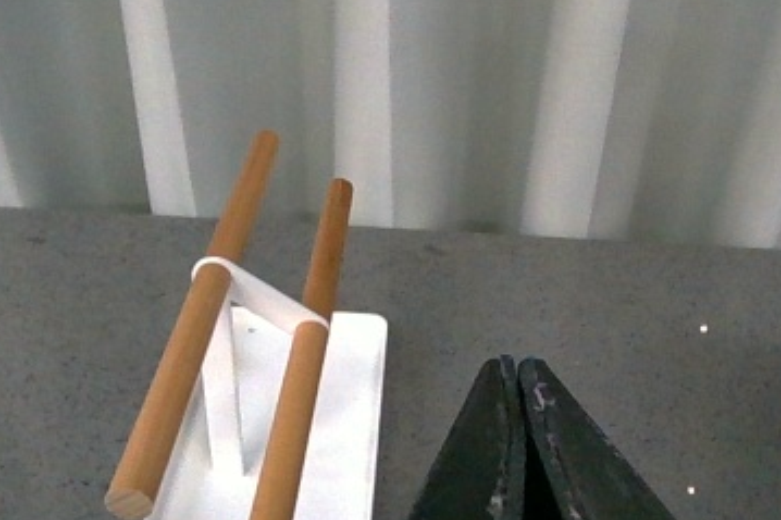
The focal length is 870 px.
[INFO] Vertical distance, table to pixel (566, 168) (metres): 0.063
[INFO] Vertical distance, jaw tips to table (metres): 0.284
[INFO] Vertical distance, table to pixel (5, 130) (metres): 0.065
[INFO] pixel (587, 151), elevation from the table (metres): 0.080
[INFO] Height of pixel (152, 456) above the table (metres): 0.140
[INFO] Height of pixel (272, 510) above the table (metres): 0.112
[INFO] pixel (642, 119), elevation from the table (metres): 0.101
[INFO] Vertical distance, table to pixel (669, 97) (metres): 0.112
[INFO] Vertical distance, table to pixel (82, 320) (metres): 0.000
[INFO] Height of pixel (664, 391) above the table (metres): 0.000
